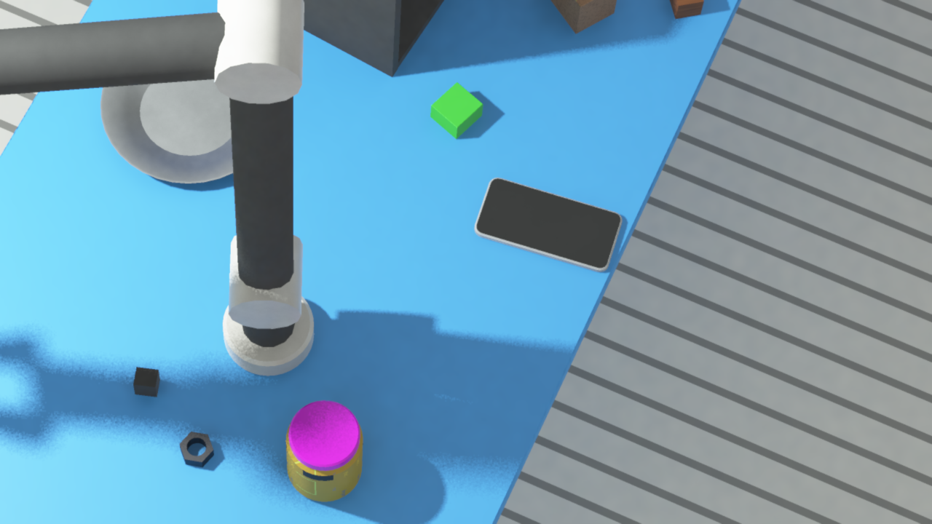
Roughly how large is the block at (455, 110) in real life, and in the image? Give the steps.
Real span ≈ 5.0 cm
Edges: (441, 125), (472, 94)
Apparent span = √((472 − 441)² + (125 − 94)²) = 44 px
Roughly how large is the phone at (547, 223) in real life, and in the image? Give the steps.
Real span ≈ 15.5 cm
Edges: (482, 204), (615, 244)
Apparent span = √((615 − 482)² + (244 − 204)²) = 139 px
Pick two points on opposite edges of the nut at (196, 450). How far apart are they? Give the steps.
Real span ≈ 4.0 cm
Edges: (190, 432), (203, 467)
Apparent span = √((203 − 190)² + (467 − 432)²) = 37 px
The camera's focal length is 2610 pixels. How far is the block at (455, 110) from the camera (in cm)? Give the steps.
Distance from the camera = focal length × real span ÷ apparent span = 2610 × 5.0 ÷ 44 = 296.6 cm
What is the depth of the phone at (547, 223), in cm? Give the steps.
Distance from the camera = focal length × real span ÷ apparent span = 2610 × 15.5 ÷ 139 = 291.0 cm
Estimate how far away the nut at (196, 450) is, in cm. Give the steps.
Distance from the camera = focal length × real span ÷ apparent span = 2610 × 4.0 ÷ 37 = 282.2 cm
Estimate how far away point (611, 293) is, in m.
3.767
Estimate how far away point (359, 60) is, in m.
3.006
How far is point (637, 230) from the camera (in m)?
3.811
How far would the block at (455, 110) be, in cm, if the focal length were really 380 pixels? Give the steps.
Distance from the camera = focal length × real span ÷ apparent span = 380 × 5.0 ÷ 44 = 43.2 cm
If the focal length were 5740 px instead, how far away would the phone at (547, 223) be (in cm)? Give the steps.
Distance from the camera = focal length × real span ÷ apparent span = 5740 × 15.5 ÷ 139 = 640.1 cm
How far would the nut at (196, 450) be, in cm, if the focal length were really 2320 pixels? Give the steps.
Distance from the camera = focal length × real span ÷ apparent span = 2320 × 4.0 ÷ 37 = 250.8 cm
